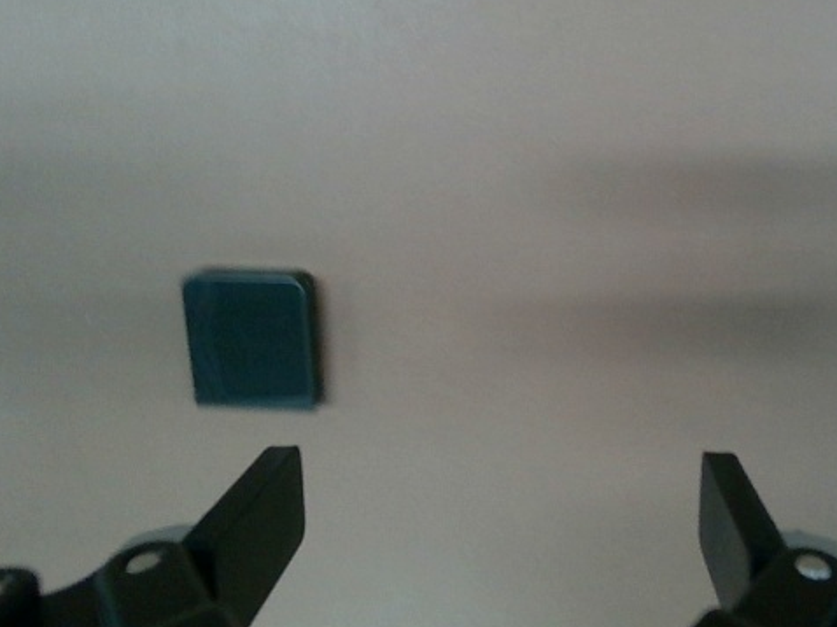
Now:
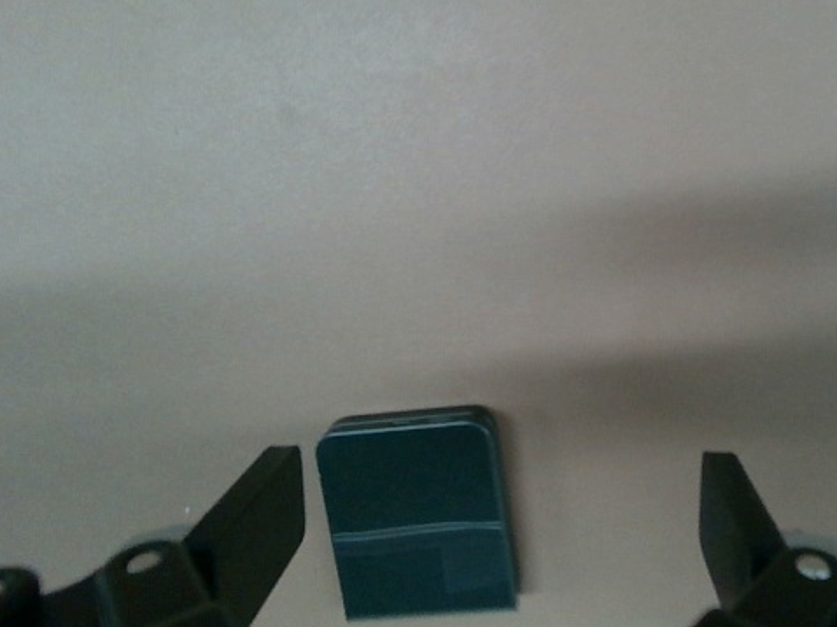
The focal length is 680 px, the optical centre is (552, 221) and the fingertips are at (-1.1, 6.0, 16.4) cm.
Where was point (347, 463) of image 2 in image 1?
[203, 299]
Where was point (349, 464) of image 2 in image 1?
[204, 300]
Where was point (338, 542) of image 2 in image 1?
[193, 350]
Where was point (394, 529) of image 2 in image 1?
[233, 349]
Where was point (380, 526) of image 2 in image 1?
[223, 345]
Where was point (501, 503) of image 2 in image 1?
[308, 341]
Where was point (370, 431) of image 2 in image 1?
[222, 281]
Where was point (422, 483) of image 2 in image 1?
[255, 319]
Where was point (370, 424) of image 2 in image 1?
[223, 276]
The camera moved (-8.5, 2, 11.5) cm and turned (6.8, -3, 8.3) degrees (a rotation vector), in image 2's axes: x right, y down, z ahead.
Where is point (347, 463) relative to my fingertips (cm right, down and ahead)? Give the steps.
In image 1: (203, 299)
Lens distortion: small
With the camera's turn undone = (203, 299) rotated by (-6.8, 3, -8.3) degrees = (259, 427)
Shift in x = 259 - 347 = -88 px
Pixels from centre = 259 - 552 = -293 px
Depth = (focal length × move right - pixels from centre × move ahead) / shift = (680 × (-8.5) - (-293) × 11.5) / (-88) = (-5780 - (-3369.5)) / (-88) = -2410.5 / (-88) = 27.4 cm
Right of the camera = (x - centre x) × depth / focal length = (347 - 552) × 27.4 / 680 = -8.3 cm
Down from the camera = (y - centre y) × depth / focal length = (463 - 221) × 27.4 / 680 = 9.8 cm
Offset = (right, down, depth) - fingertips = (-8.3, 9.8, 27.4) - (-1.1, 6.0, 16.4) = (-7.2, 3.8, 11.0) cm
Is that point where the fingertips would close? no
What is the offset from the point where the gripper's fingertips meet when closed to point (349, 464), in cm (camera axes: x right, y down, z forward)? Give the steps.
In image 1: (204, 300)
Lens distortion: small
With the camera's turn undone = (204, 300) rotated by (-6.8, 3, -8.3) degrees = (260, 427)
Shift in x = 260 - 349 = -89 px
Pixels from centre = 260 - 552 = -292 px
Depth = (focal length × move right - pixels from centre × move ahead) / shift = (680 × (-8.5) - (-292) × 11.5) / (-89) = (-5780 - (-3358)) / (-89) = -2422 / (-89) = 27.2 cm
Right of the camera = (x - centre x) × depth / focal length = (349 - 552) × 27.2 / 680 = -8.1 cm
Down from the camera = (y - centre y) × depth / focal length = (464 - 221) × 27.2 / 680 = 9.7 cm
Offset = (right, down, depth) - fingertips = (-8.1, 9.7, 27.2) - (-1.1, 6.0, 16.4) = (-7.0, 3.7, 10.8) cm
Is that point where the fingertips would close? no
